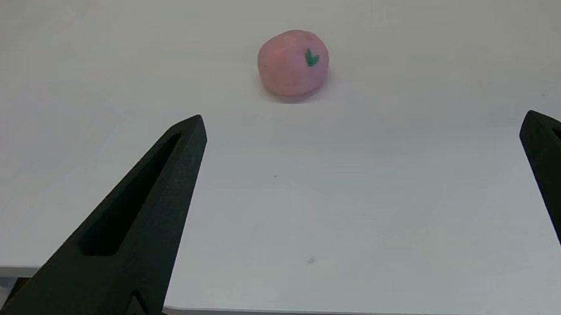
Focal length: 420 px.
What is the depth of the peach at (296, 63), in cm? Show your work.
Real span ≈ 6.1 cm
Edge pixels: (258, 63), (328, 63)
Span in pixels = 328 − 258 = 70 px
Distance from the camera = focal length × real span / span in pixels = 420 × 6.1 / 70 = 36.6 cm
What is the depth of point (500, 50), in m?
0.432
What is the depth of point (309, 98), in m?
0.363
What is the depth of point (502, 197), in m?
0.301
